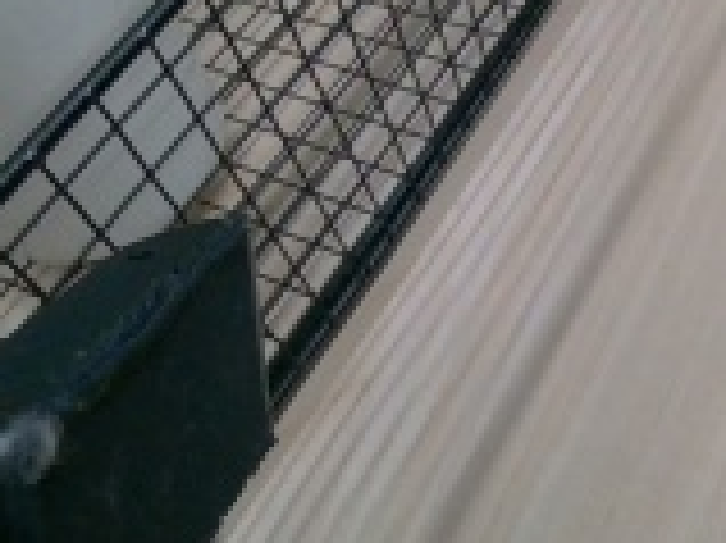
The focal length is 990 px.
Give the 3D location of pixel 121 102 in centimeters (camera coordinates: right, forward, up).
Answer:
(-5.0, 22.8, 3.7)

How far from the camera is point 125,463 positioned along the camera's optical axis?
0.242ft

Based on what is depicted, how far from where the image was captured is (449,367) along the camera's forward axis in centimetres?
23.4

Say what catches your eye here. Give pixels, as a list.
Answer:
- basket mesh (390, 38)

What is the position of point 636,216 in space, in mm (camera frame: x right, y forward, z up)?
(69, 241, 14)

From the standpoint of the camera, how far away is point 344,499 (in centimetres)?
22.5

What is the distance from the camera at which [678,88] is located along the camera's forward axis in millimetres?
258

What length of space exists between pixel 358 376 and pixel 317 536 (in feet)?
0.121

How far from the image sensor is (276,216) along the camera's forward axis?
26.8cm

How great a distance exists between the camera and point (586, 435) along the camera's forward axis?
216 mm

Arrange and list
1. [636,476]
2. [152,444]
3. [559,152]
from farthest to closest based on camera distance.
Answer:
[559,152]
[636,476]
[152,444]

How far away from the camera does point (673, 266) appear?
23.2 centimetres

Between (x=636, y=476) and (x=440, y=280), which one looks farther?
(x=440, y=280)

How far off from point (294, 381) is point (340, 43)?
0.109 meters

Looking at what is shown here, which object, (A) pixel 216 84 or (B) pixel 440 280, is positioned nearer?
(B) pixel 440 280

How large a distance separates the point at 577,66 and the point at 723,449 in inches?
4.65

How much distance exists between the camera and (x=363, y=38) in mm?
293

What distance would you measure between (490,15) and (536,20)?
0.053 feet
